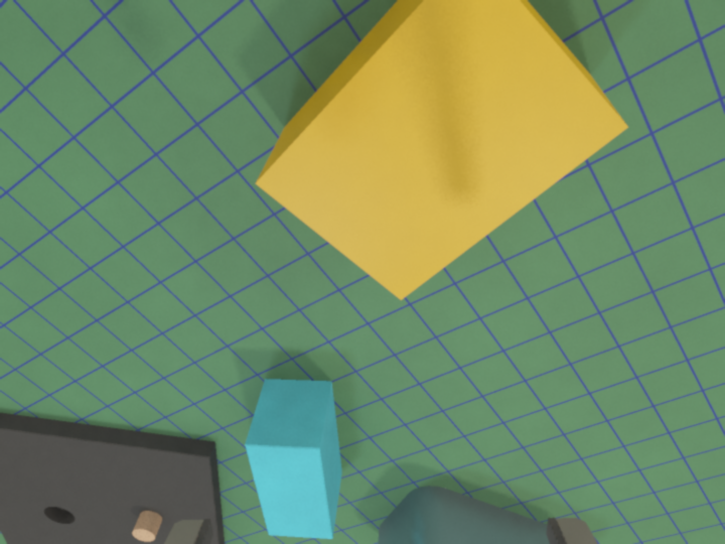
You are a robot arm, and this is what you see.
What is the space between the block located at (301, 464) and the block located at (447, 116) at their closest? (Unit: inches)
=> 3.3
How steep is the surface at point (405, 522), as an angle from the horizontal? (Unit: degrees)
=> 90
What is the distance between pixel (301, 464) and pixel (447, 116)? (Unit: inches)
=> 6.1
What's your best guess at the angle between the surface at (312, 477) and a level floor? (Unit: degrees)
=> 0
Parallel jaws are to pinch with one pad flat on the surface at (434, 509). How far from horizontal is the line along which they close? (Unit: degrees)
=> 0
